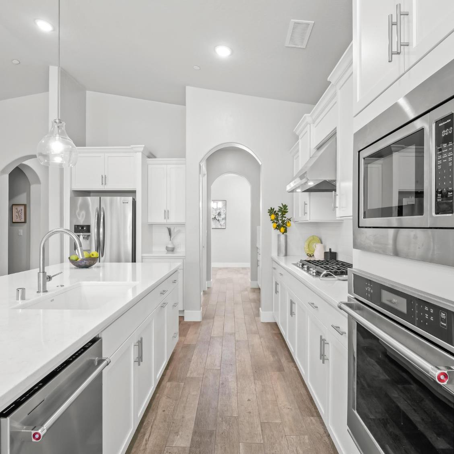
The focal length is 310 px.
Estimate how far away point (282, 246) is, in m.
4.168
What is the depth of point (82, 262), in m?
3.051
